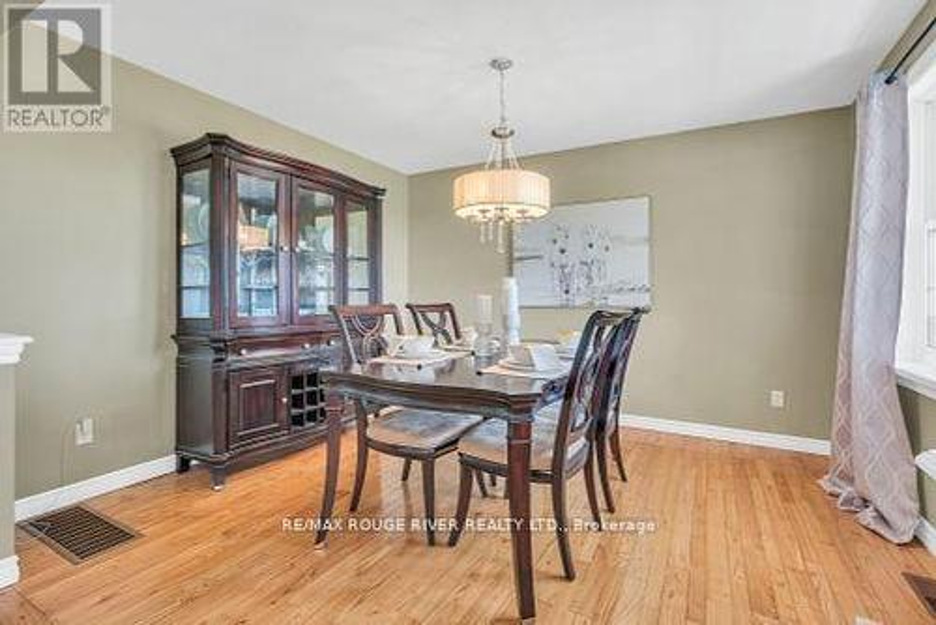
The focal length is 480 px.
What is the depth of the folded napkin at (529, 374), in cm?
189.8
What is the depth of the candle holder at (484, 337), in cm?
241.6
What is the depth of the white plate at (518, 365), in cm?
202.3
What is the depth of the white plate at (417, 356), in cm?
229.6
